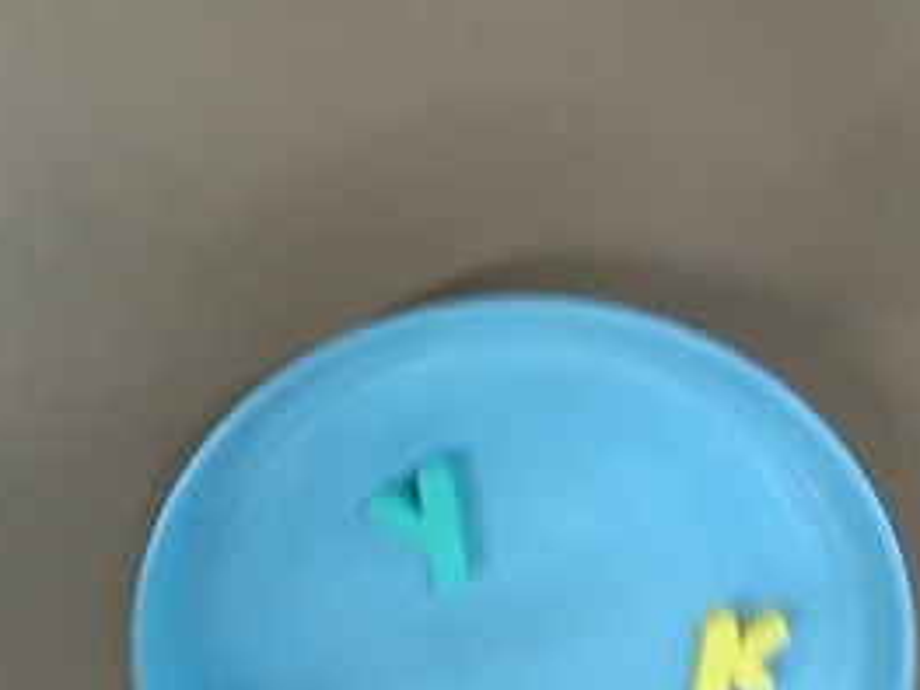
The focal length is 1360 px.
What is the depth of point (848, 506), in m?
0.33
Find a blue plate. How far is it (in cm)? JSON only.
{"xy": [648, 485], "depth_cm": 34.4}
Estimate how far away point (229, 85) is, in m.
0.31
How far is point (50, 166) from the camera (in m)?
0.32
